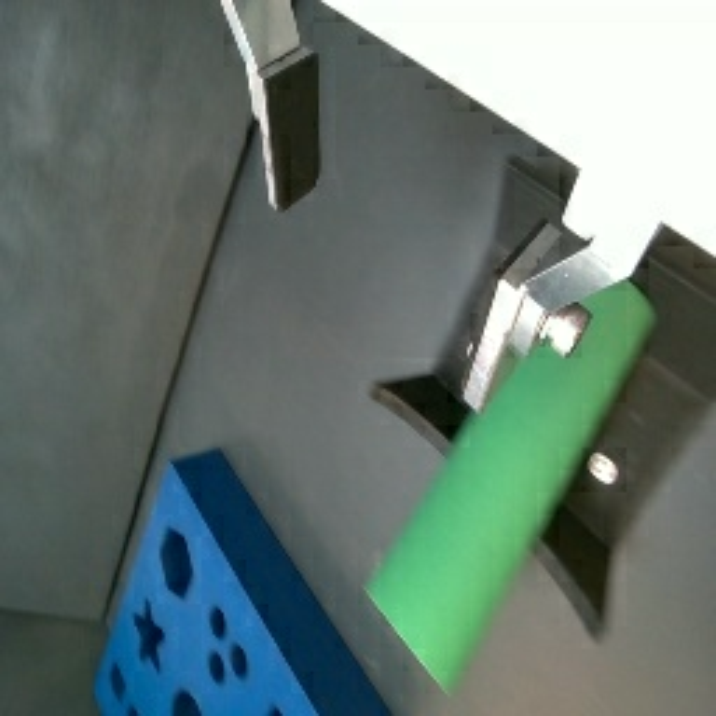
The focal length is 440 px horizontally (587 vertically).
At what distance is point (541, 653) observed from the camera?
0.246m

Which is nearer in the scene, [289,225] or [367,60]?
[367,60]

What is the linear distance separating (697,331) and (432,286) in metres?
0.135

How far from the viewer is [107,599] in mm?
498

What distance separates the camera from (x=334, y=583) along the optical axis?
32.3cm

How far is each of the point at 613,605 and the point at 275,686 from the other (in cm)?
20.9

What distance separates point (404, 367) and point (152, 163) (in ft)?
0.769

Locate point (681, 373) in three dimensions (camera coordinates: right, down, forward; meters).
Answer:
(0.153, 0.004, 0.200)

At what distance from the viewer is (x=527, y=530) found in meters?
0.171

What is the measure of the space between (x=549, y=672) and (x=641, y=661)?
0.046 metres

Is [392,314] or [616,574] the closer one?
[616,574]

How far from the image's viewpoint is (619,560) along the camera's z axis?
0.224 m

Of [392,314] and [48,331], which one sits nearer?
[392,314]

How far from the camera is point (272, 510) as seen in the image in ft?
1.166

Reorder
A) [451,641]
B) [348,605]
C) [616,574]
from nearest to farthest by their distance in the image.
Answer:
1. [451,641]
2. [616,574]
3. [348,605]

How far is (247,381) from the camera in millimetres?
367

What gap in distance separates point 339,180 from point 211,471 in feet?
0.674

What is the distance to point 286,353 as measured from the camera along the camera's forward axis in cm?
34.2

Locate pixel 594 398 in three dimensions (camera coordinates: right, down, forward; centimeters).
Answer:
(10.3, 1.2, 18.2)

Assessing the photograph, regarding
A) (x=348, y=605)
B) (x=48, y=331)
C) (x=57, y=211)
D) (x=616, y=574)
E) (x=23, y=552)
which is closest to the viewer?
(x=616, y=574)

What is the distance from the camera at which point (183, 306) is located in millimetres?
391

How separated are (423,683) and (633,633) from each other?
128 millimetres

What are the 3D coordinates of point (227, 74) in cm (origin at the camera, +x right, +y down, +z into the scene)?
(-9.3, -16.5, 33.3)
